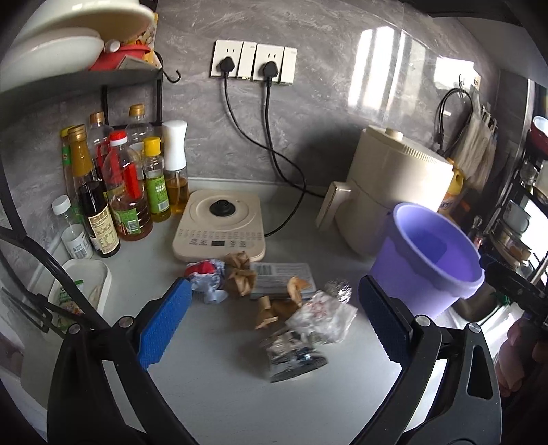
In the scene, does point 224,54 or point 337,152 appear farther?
point 337,152

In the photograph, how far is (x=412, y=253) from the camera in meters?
0.210

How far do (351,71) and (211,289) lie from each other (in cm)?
52.7

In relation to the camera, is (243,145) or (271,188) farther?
(271,188)

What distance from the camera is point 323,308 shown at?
0.288 m

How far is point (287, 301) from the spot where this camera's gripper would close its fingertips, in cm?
19.6

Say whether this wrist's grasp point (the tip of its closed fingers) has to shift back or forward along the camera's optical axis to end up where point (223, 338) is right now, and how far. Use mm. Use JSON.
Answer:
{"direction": "forward", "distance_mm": 124}

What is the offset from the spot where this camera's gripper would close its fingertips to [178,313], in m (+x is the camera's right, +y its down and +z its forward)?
(-0.046, 0.011, -0.042)

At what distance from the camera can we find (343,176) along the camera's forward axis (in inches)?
21.51

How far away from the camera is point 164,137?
14.13 inches

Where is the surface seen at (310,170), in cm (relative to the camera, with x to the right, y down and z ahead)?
(9.5, -12.6, 52.8)

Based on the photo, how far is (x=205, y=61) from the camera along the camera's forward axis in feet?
1.097

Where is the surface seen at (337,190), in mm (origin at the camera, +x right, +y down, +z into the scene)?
(124, -57, 396)

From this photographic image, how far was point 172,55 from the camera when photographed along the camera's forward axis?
30.9cm

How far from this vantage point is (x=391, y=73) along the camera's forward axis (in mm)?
373

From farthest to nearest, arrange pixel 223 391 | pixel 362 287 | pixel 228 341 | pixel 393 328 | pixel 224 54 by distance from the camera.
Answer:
pixel 224 54 > pixel 228 341 > pixel 223 391 > pixel 362 287 > pixel 393 328

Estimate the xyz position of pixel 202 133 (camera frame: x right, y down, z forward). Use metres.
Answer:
(-0.162, -0.198, 0.436)

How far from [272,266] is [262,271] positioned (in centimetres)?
2.3

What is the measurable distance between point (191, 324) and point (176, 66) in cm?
49.2

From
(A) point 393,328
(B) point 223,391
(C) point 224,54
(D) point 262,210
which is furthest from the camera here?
(D) point 262,210

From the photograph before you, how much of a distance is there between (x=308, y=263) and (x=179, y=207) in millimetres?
314

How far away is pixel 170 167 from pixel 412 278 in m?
0.470

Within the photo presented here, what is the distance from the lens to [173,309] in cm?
8.4

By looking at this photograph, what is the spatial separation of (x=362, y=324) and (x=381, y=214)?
20.1 centimetres

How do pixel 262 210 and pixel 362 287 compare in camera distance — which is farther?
pixel 262 210

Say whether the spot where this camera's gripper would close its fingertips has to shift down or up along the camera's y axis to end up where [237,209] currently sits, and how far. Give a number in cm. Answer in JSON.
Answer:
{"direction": "up", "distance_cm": 5.7}

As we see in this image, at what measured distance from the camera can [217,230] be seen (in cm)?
39.4
